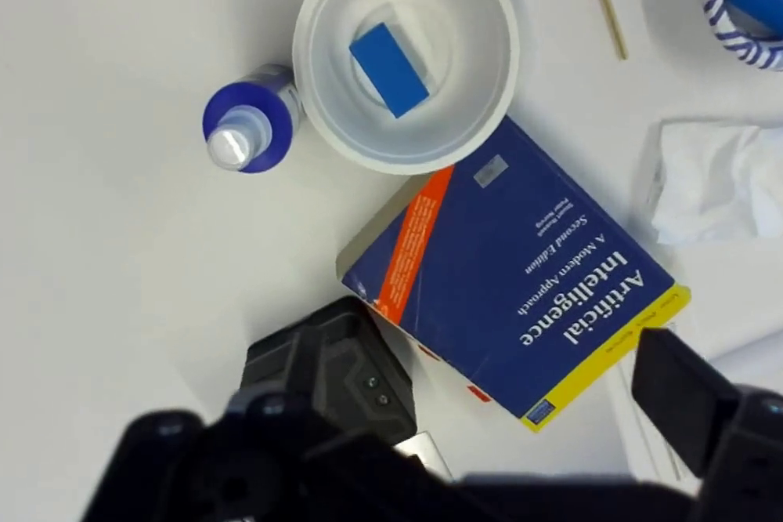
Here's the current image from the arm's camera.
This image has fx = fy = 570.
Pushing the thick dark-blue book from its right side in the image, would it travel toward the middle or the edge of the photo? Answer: the middle
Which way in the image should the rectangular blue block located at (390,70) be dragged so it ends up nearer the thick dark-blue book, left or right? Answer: right
